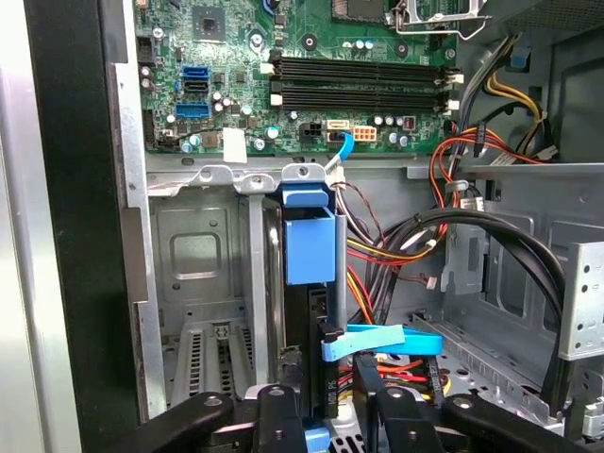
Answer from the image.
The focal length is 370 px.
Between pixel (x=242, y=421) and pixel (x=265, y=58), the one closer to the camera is pixel (x=242, y=421).
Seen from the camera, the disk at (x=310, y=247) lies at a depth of 5.9 inches.
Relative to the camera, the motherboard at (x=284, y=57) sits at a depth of 10.5 inches.
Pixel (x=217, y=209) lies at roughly 11.5 inches from the camera.
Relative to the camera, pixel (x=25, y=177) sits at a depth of 10.2 inches.
